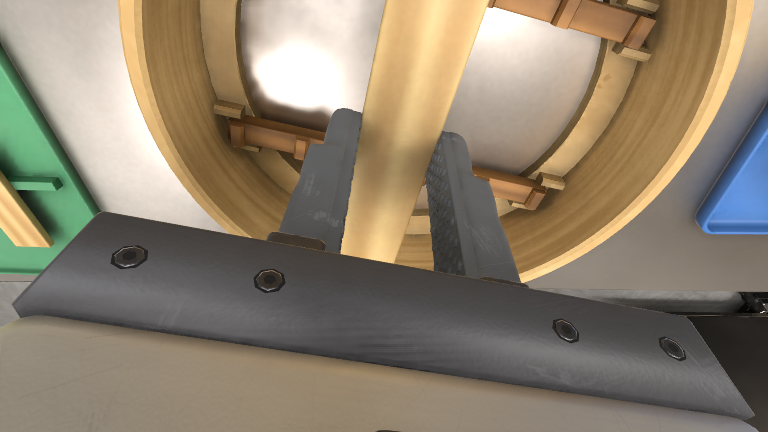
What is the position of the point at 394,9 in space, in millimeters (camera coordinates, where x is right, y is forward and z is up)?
(3, 115, 62)

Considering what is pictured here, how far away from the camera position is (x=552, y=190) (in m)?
0.270

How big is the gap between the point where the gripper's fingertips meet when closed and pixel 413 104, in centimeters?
2.0

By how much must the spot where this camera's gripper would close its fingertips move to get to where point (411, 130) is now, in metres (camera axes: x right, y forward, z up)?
(0.006, -0.010, 0.003)

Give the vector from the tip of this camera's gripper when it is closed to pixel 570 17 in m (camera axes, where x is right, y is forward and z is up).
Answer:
(0.087, 0.038, 0.069)

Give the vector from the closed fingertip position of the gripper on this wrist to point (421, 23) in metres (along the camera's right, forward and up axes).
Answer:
(0.007, -0.033, 0.030)

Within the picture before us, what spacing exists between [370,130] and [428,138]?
22mm

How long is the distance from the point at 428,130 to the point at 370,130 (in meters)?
0.021

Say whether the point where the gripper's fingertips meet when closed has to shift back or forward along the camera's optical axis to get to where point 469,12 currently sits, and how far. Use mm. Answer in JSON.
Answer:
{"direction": "back", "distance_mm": 35}

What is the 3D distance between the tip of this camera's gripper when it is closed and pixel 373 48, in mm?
104

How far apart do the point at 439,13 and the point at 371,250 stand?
0.104 metres

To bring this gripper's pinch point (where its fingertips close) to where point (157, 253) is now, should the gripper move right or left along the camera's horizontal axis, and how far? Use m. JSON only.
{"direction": "left", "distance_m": 0.039}

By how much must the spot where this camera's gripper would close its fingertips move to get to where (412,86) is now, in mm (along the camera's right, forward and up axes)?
(5, -20, 16)

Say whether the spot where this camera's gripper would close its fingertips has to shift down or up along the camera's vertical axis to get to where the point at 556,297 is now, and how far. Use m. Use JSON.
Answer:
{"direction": "down", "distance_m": 0.044}

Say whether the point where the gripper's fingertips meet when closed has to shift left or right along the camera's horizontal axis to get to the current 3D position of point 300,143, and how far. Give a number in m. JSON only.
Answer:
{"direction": "left", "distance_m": 0.056}

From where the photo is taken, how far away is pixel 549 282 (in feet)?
1.154

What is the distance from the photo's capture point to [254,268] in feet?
0.200

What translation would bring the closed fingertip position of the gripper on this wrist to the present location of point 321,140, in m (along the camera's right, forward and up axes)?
(-0.044, 0.093, 0.019)

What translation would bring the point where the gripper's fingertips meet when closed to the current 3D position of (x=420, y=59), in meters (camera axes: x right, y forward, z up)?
(0.007, -0.026, 0.022)

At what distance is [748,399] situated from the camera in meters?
1.189
